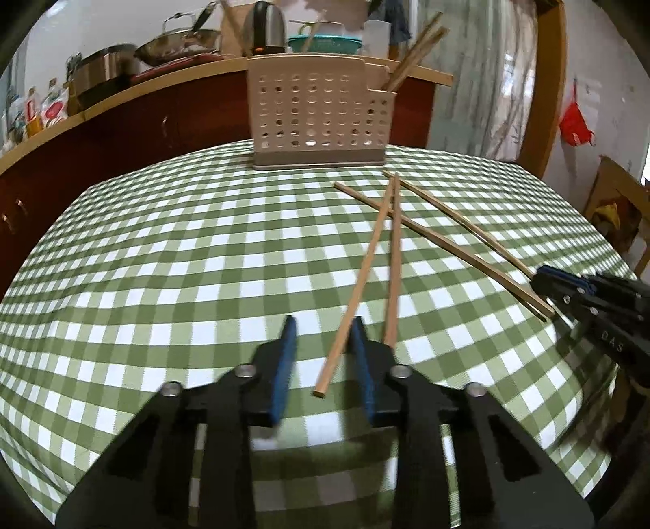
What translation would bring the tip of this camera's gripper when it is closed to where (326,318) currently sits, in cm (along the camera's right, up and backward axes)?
(0.1, 0.4, -0.5)

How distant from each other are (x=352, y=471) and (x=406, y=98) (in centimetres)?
77.0

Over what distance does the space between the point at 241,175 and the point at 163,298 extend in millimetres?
198

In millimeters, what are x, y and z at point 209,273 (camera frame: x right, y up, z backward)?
(-79, -7, -159)

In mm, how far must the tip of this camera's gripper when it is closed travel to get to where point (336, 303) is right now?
19

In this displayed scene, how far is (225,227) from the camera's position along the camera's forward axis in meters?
0.201

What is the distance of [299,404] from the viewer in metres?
0.101

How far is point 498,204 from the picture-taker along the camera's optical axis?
10.58 inches

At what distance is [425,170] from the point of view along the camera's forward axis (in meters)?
0.327

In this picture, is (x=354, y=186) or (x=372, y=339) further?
(x=354, y=186)

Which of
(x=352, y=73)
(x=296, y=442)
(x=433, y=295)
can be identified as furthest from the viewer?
(x=352, y=73)

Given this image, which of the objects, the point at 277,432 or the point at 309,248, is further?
the point at 309,248

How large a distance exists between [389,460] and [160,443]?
3.45 inches

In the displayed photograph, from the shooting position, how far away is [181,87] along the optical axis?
17.93 inches

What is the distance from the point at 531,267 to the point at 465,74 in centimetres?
173.7

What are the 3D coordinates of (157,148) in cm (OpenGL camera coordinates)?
(-48.4, 33.0, -55.3)

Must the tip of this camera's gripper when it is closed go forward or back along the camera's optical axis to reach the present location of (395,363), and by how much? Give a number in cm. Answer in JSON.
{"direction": "back", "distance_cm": 4.5}

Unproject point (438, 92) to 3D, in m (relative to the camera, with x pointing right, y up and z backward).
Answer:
(0.736, 1.099, -1.227)

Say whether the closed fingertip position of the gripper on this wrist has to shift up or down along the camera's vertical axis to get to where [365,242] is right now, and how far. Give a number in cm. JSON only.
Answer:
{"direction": "up", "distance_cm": 5.0}

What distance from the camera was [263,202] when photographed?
23.2cm

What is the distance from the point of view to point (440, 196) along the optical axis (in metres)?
0.262

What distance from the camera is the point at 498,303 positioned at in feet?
0.474

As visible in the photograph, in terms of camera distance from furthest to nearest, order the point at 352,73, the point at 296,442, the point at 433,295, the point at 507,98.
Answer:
the point at 507,98, the point at 352,73, the point at 433,295, the point at 296,442

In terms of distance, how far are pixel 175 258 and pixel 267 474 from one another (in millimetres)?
160

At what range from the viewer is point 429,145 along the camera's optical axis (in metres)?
1.471

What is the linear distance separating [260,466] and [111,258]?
20.9cm

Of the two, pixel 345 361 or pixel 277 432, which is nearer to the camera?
pixel 277 432
